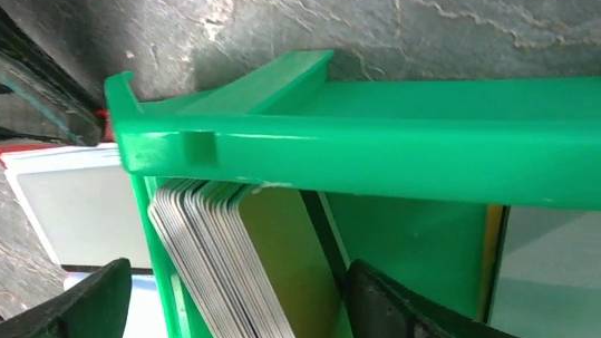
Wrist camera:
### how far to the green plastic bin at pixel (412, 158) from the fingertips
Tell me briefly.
9 centimetres in a straight line.

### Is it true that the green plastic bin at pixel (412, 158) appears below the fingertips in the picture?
No.

